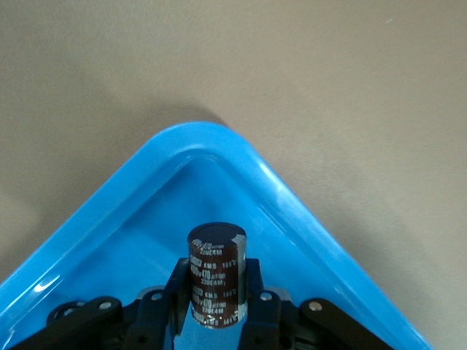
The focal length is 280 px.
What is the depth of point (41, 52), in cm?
15.3
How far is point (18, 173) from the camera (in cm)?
17.0
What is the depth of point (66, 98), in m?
0.16
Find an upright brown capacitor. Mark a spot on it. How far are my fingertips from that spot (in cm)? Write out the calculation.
Where the fingertips would meet: at (218, 285), depth ≈ 16.4 cm
Upright brown capacitor: at (217, 273), depth ≈ 12.9 cm
Ahead = object depth − fingertip depth = 12.9 − 16.4 = -3.5 cm
Right of the fingertips ≈ 0.2 cm
Down from the fingertips ≈ -1.9 cm
Straight-line distance = √(ahead² + right² + down²) = √((-3.5)² + 0.2² + (-1.9)²) = 4.0 cm
